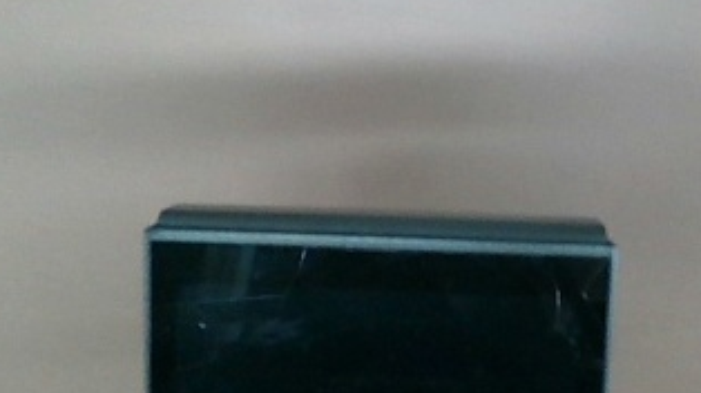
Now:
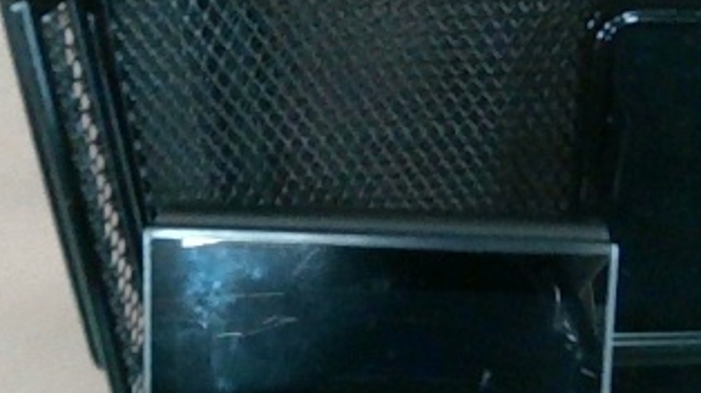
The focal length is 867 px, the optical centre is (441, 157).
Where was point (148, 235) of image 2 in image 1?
moved
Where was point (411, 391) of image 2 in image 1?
moved
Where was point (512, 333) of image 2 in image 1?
moved
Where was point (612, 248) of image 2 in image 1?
moved
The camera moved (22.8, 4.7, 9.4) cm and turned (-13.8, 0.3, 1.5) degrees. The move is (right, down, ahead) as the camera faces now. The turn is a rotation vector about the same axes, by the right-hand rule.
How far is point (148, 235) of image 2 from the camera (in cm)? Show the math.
In image 1: it moved, so can't triangulate
Estimated depth ≈ 13.6 cm
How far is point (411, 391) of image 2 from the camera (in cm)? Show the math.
In image 1: it moved, so can't triangulate
Estimated depth ≈ 13.9 cm
